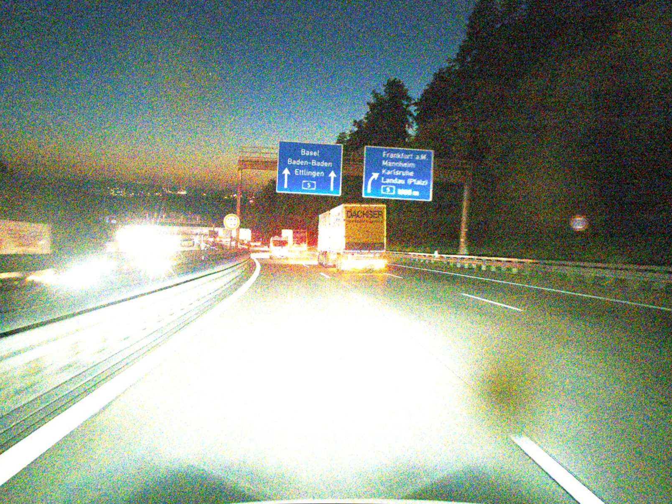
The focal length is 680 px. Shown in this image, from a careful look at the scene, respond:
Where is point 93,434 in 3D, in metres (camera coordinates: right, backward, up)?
(-2.02, -5.64, -1.45)

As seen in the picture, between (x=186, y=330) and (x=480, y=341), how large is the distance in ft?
17.6

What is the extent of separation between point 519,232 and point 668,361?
40426mm

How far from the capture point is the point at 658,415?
6.31 m

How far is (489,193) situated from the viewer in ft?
218

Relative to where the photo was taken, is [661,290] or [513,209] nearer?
[661,290]

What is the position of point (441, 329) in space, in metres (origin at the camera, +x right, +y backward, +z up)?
(2.00, -12.89, -1.40)

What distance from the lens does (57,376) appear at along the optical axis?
25.8ft

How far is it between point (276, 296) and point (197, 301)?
3323 millimetres

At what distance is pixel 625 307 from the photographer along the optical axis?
1748 cm

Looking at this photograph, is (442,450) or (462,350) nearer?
(442,450)

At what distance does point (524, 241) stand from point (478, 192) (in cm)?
2160

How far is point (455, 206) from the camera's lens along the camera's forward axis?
71.5m

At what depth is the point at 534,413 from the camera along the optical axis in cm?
638

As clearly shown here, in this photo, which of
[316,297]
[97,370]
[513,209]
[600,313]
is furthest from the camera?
[513,209]

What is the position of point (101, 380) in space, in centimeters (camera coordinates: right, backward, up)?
(-274, -793, -144)

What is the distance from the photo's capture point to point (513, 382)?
308 inches

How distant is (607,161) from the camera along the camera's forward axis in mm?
39143

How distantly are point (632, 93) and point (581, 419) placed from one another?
61.1 m

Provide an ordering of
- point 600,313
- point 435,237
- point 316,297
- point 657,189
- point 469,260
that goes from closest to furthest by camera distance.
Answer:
point 600,313 → point 316,297 → point 657,189 → point 469,260 → point 435,237

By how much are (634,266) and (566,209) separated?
13221 millimetres

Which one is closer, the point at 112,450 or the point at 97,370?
the point at 112,450

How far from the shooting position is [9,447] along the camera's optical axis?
5277mm
